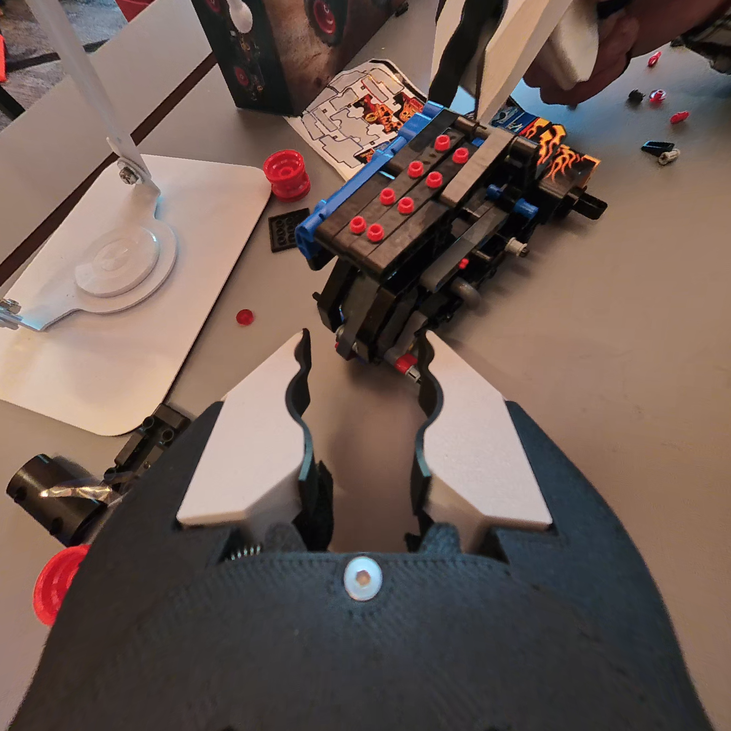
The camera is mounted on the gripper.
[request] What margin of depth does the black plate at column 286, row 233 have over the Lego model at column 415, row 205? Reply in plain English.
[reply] That's about 116 millimetres.
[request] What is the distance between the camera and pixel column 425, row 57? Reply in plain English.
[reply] Somewhere near 287 millimetres.
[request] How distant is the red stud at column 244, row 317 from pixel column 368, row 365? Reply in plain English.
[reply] About 89 millimetres apart.
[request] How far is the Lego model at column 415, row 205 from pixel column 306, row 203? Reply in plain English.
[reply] Around 158 millimetres, point to point.
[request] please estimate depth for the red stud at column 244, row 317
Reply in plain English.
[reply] Approximately 203 millimetres.
